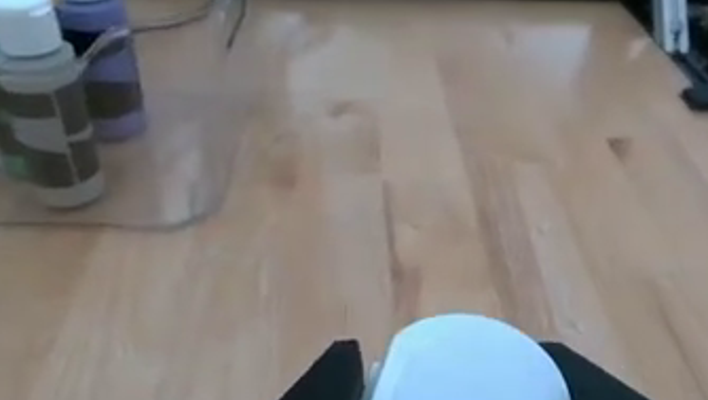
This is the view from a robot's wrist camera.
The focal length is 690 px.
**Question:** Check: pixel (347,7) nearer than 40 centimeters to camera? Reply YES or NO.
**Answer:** NO

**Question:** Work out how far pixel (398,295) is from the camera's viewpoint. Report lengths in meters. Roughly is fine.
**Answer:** 0.31

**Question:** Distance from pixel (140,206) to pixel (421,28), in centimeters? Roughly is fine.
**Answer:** 31

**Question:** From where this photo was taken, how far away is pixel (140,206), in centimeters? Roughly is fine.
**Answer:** 34

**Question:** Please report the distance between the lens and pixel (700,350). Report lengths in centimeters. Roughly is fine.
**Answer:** 28

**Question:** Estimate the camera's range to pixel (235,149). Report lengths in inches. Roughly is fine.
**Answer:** 16

